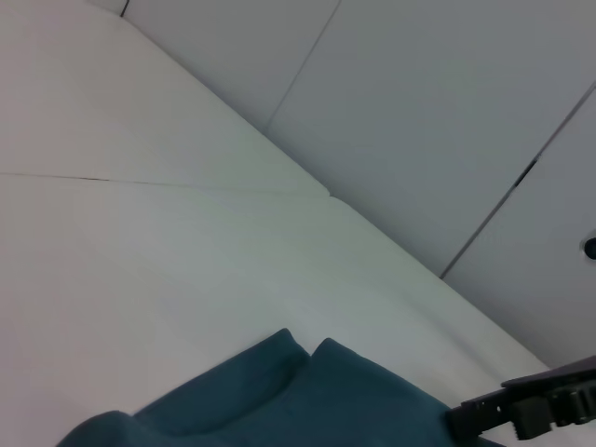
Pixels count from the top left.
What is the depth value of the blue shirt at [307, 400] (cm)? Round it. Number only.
37

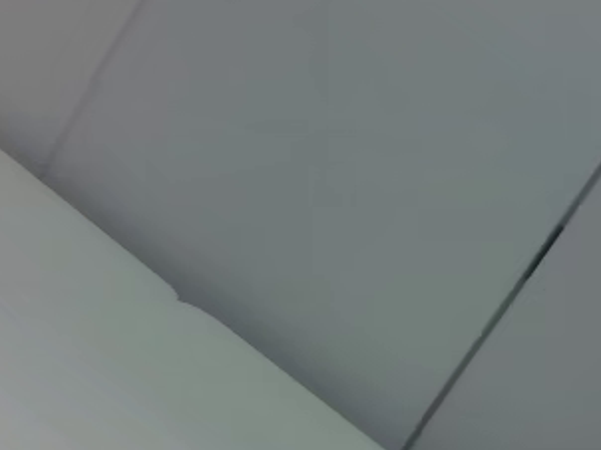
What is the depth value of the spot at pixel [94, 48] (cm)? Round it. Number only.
102

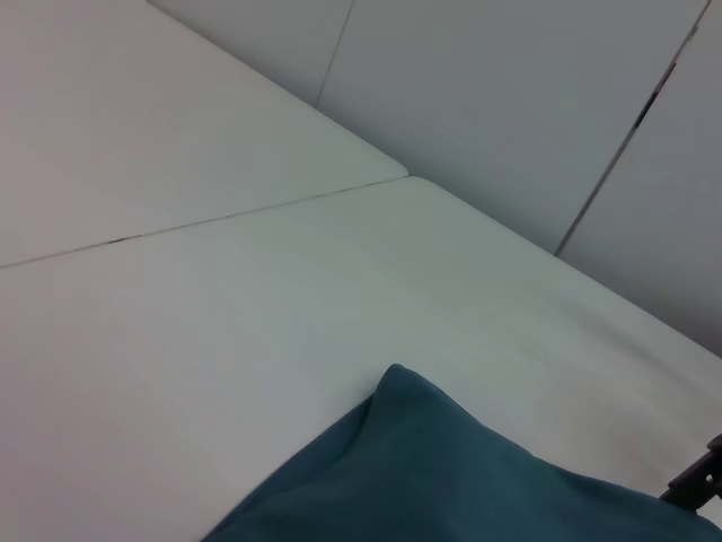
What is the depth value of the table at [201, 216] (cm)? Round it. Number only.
56

